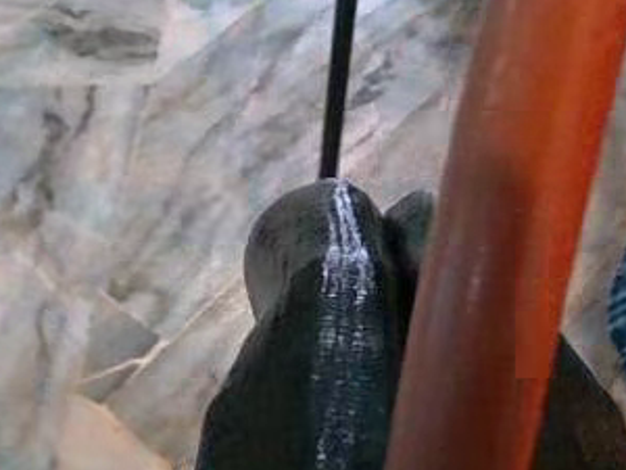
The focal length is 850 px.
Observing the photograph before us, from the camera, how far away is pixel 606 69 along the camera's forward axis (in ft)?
0.215

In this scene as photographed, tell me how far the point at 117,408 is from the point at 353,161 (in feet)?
1.327

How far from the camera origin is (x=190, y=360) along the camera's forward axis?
90.5 cm

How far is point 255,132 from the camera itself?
1.079 meters

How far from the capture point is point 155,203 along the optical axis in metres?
1.020

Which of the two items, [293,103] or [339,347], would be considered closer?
[339,347]

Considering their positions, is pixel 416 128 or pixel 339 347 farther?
pixel 416 128

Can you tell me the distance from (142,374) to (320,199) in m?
0.836

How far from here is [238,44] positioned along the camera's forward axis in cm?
116.8

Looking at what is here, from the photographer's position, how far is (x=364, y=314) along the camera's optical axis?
7.1 centimetres

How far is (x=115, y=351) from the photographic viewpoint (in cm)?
91.3

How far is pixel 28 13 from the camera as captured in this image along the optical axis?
122.3 centimetres

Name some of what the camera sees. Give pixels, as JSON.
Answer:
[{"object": "orange-pink plastic hanger", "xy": [524, 130]}]

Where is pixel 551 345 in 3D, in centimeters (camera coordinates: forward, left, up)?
(6.2, -1.7, -0.8)

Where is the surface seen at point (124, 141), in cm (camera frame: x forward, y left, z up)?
(107.7, 24.1, 12.0)

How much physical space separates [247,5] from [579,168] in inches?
47.27

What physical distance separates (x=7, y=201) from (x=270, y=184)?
1.056 ft

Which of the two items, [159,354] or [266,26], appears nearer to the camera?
[159,354]
